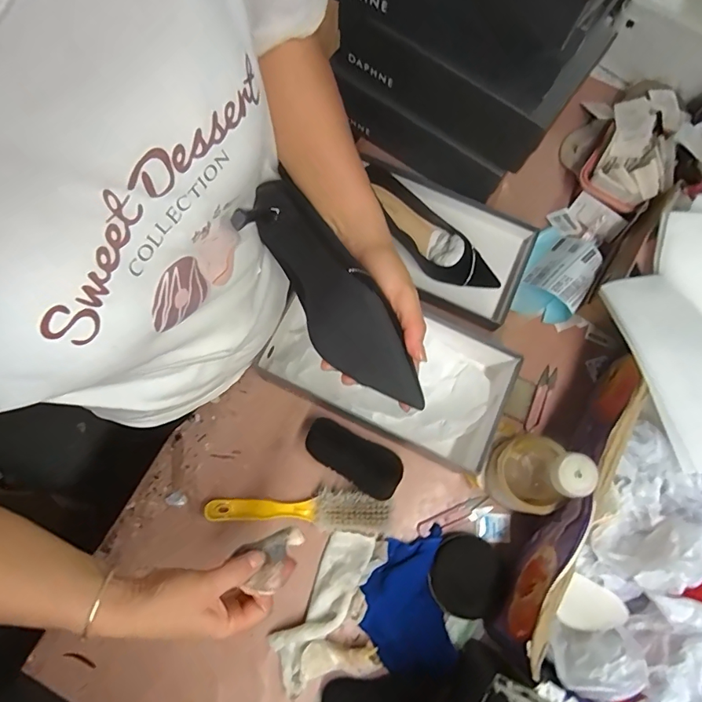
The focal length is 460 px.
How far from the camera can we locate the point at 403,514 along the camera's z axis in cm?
58.7

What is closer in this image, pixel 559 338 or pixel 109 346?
pixel 109 346

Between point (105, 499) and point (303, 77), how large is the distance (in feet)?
3.784

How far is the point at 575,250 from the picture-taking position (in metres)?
0.661

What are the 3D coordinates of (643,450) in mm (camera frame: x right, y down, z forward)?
(319, 108, 497)

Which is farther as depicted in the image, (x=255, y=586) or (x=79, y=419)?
(x=79, y=419)

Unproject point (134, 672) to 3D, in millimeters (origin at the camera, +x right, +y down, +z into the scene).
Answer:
(-253, 376, 534)

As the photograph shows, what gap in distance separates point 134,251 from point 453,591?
0.496 m

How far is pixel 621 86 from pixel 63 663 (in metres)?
1.147

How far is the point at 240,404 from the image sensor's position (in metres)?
0.615

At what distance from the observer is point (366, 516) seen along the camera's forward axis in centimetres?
55.8

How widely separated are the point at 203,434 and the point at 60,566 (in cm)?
25.0

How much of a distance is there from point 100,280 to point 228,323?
14.7cm

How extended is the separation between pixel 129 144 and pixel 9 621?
35.1 centimetres

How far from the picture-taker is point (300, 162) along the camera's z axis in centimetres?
39.2

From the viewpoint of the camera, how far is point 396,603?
0.546 metres

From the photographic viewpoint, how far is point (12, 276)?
0.683ft

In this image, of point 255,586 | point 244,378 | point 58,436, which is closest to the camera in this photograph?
point 255,586

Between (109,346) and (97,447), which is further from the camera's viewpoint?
(97,447)

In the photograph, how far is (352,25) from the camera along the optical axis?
566mm

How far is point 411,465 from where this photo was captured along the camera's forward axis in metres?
0.603

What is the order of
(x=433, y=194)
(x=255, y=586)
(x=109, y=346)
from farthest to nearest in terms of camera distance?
(x=433, y=194)
(x=255, y=586)
(x=109, y=346)

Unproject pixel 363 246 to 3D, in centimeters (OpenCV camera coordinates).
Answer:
(1.1, -8.8, 38.5)
